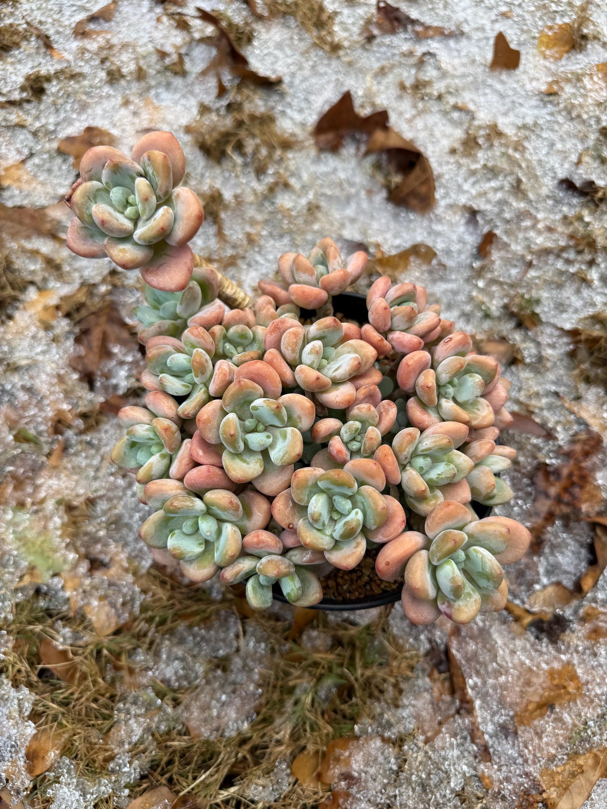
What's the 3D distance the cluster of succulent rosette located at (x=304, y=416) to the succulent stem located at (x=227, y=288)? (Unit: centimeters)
Around 8.3 centimeters, point to point.

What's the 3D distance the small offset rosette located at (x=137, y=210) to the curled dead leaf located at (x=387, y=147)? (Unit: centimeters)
Around 17.1 centimeters, point to point.

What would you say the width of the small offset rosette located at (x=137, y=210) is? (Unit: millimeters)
Around 51 millimeters across.

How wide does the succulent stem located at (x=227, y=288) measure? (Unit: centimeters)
Approximately 0.9 centimeters.

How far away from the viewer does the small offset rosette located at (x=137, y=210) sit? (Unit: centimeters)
That's 22.8 centimeters.

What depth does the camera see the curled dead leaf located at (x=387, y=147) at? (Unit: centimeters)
Around 35.3 centimeters.

